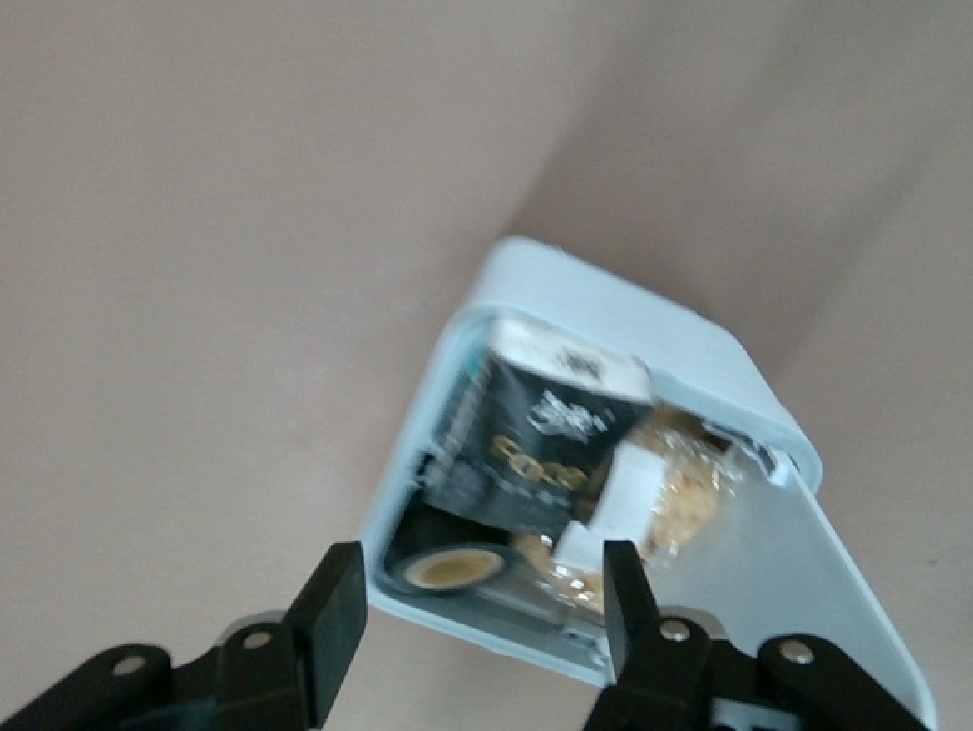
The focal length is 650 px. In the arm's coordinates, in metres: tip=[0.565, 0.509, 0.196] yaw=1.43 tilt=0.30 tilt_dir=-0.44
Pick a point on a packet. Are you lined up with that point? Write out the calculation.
Packet: pixel (538, 440)
Going straight down, the gripper lands at: (504, 457)
Gap right in the picture ≈ 0.011 m
Gap up in the picture ≈ 0.008 m
Picture right, in the arm's axes = (cos(yaw), sin(yaw)) = (cos(1.43), sin(1.43)) = (0.140, 0.990)
Picture up, in the arm's axes = (-sin(yaw), cos(yaw)) = (-0.990, 0.140)
Move = gap right × picture right + gap up × picture up = 0.011 × (0.140, 0.990) + 0.008 × (-0.990, 0.140) = (-0.006, 0.012) m
New position = tip + move = (0.565, 0.509) + (-0.006, 0.012) = (0.559, 0.521) m
Distance to move = √((-0.006)² + 0.012²) = 0.013 m
Lined up (within 0.02 m)? 0.013 < 0.02, so yes
